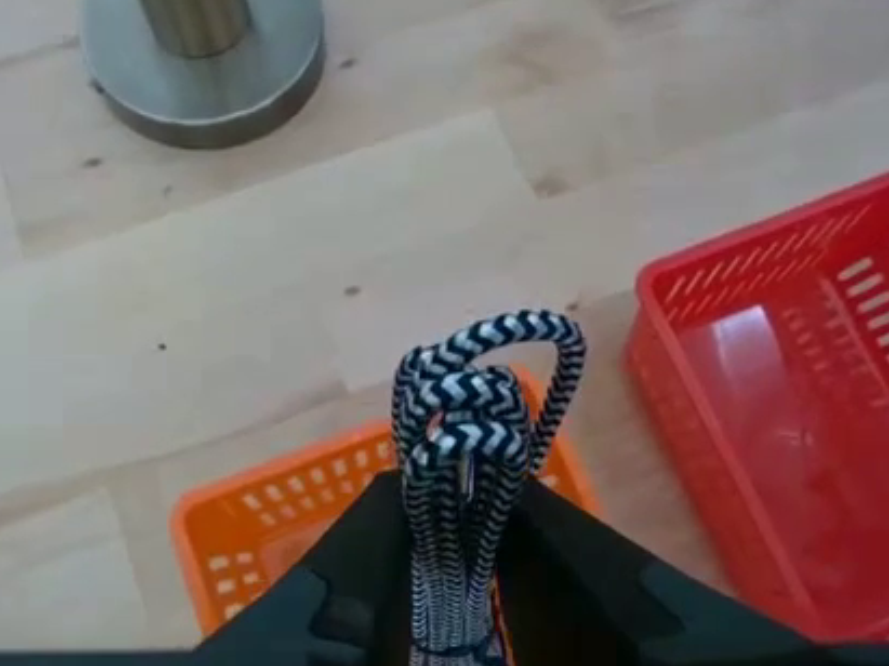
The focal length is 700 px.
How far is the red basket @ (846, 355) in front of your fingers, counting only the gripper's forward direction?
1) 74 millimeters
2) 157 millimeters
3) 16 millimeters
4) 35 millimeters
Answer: 2) 157 millimeters
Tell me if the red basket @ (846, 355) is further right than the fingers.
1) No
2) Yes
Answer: 2) Yes
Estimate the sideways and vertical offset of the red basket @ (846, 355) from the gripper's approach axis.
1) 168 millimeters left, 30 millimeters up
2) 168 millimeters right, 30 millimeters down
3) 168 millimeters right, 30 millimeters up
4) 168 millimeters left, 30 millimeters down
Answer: 2) 168 millimeters right, 30 millimeters down
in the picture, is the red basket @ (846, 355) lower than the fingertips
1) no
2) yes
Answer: 1) no
